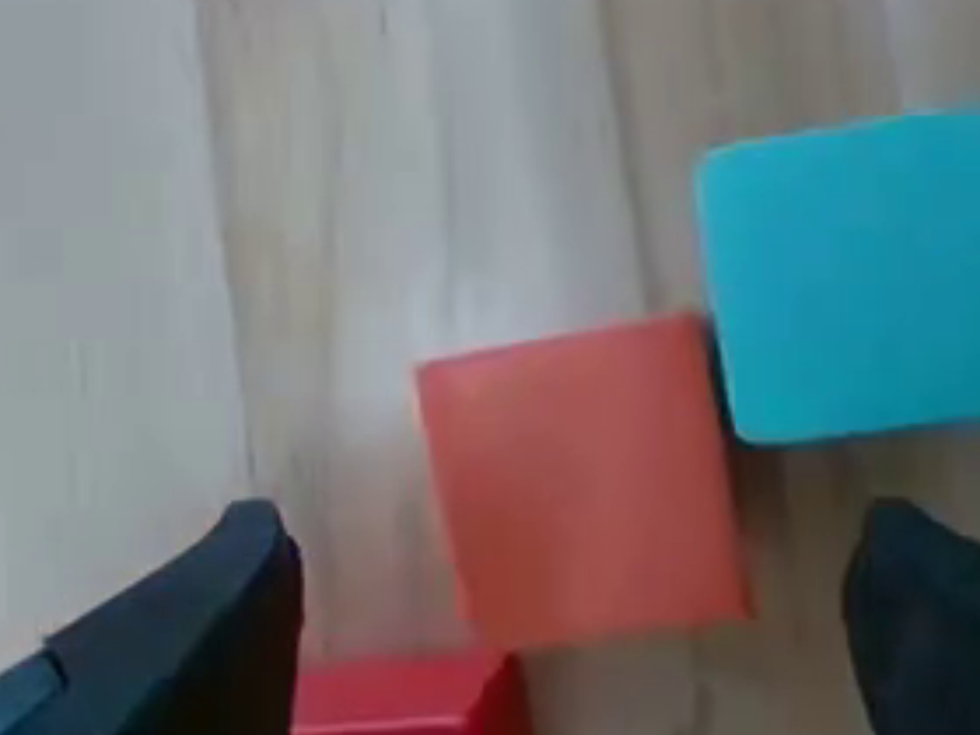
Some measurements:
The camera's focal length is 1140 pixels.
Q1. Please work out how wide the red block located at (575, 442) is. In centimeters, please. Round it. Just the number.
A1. 3

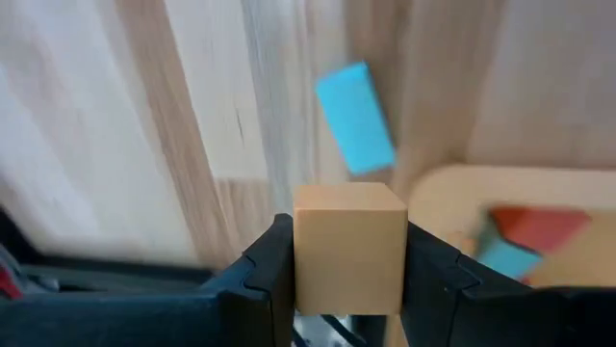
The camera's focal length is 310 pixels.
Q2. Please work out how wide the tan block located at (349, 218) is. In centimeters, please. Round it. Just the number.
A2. 3

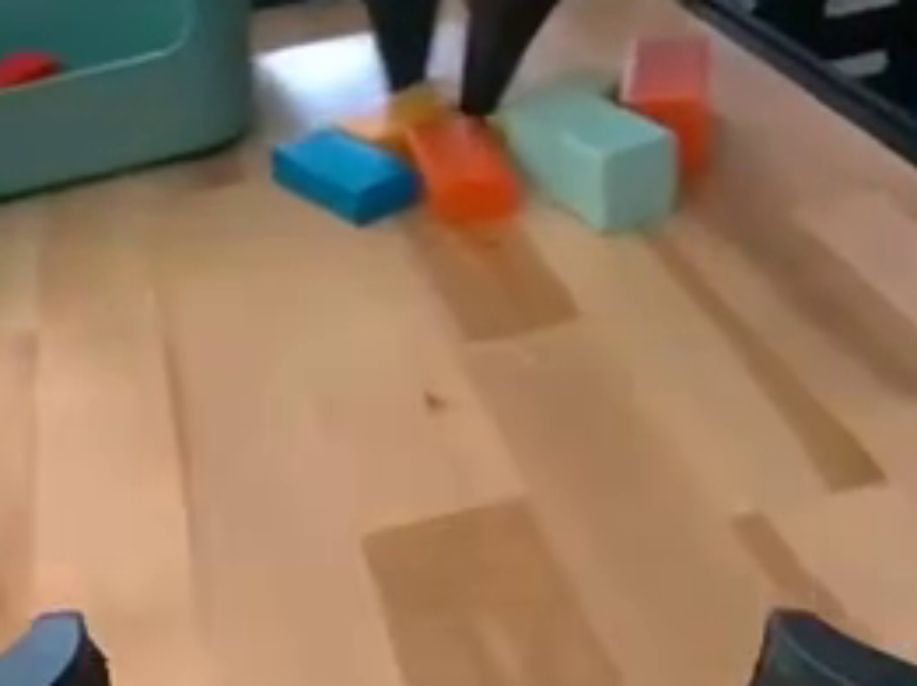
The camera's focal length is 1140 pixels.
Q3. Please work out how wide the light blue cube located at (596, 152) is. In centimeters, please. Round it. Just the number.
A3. 4

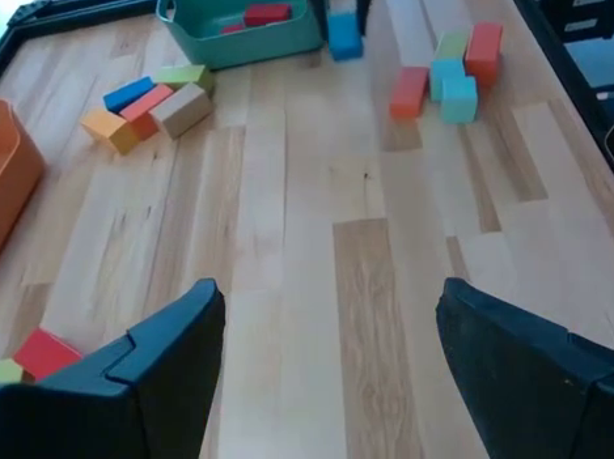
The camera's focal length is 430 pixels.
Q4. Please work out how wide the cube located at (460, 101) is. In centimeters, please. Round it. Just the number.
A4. 3

